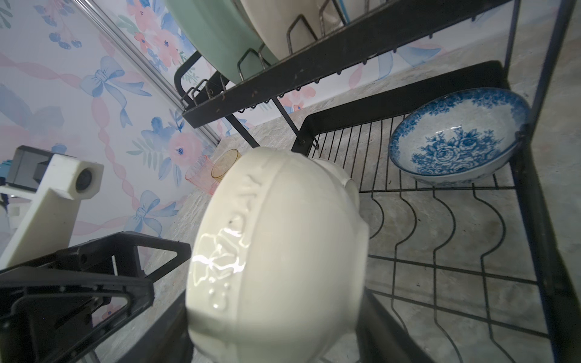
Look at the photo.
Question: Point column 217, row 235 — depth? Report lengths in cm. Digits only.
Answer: 7

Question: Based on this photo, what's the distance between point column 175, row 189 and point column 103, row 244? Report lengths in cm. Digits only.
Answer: 60

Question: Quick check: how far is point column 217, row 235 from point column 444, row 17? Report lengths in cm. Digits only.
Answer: 12

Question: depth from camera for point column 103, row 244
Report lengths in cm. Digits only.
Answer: 20

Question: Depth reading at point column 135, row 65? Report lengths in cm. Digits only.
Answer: 69

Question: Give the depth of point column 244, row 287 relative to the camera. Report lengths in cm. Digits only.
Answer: 7

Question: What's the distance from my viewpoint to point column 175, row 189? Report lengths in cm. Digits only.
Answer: 77

